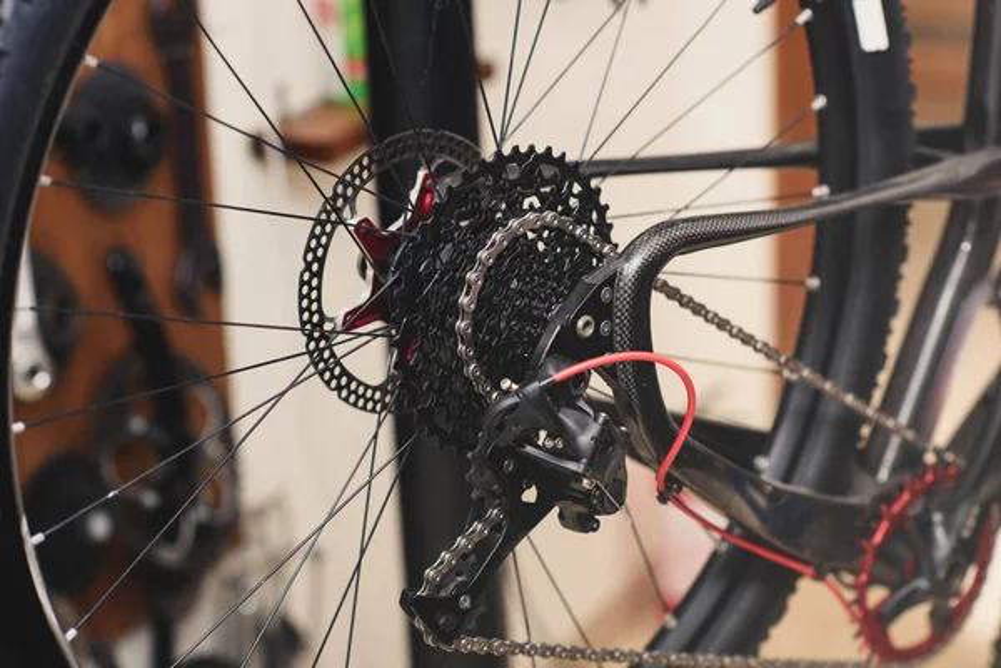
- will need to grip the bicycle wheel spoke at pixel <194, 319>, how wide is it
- approx. 0.2 cm
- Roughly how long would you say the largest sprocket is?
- approx. 16.5 cm
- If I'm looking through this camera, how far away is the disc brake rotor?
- approx. 100.5 cm
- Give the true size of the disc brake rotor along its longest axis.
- approx. 14.6 cm
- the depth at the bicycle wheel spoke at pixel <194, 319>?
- approx. 101.9 cm
